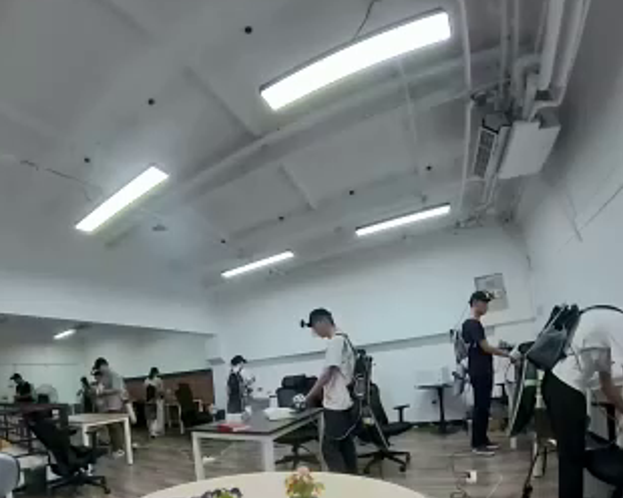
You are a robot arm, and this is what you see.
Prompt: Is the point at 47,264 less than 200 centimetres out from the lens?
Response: No.

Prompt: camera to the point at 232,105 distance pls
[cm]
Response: 291

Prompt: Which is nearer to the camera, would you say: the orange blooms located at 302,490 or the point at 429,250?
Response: orange blooms located at 302,490

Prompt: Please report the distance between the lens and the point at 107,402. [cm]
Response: 349

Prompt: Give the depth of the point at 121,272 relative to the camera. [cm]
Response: 413

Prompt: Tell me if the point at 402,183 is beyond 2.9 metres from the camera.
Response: Yes.

